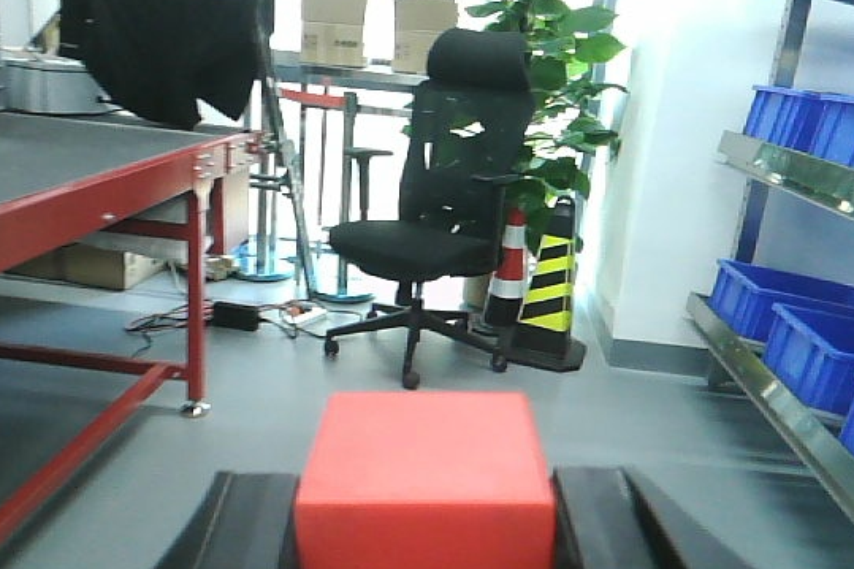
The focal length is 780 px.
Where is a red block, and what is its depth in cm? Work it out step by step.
Pixel: (425, 507)
Edge pixels: (300, 547), (552, 547)
Size in pixels = 552 - 300 = 252 px
Physical size ≈ 3.0 cm
Distance from the camera = focal length * physical size / size in pixels = 780 * 3.0 / 252 = 9.3 cm
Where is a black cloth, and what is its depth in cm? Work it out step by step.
Pixel: (168, 40)
Edge pixels: (61, 38), (257, 58)
Size in pixels = sqrt((257 - 61)^2 + (58 - 38)^2) = 197 px
Physical size ≈ 59.3 cm
Distance from the camera = focal length * physical size / size in pixels = 780 * 59.3 / 197 = 234.8 cm
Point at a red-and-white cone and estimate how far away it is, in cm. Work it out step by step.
Pixel: (506, 287)
Edge pixels: (498, 326), (523, 213)
Size in pixels = sqrt((523 - 498)^2 + (326 - 213)^2) = 116 px
Physical size ≈ 47.1 cm
Distance from the camera = focal length * physical size / size in pixels = 780 * 47.1 / 116 = 316.7 cm
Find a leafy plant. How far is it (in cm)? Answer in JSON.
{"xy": [569, 40], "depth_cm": 283.3}
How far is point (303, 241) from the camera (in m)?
3.143
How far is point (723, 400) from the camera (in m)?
2.674
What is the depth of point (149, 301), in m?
3.250
